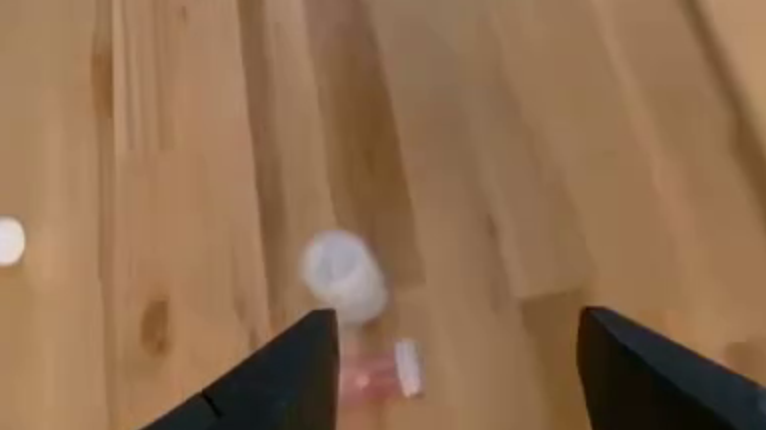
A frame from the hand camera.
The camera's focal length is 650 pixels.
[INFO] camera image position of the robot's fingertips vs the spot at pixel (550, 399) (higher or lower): higher
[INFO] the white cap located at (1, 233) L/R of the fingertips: left
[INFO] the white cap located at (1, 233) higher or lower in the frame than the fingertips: higher
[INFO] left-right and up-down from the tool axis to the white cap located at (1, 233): left 25 cm and down 8 cm
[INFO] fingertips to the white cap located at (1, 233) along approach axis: 25 cm
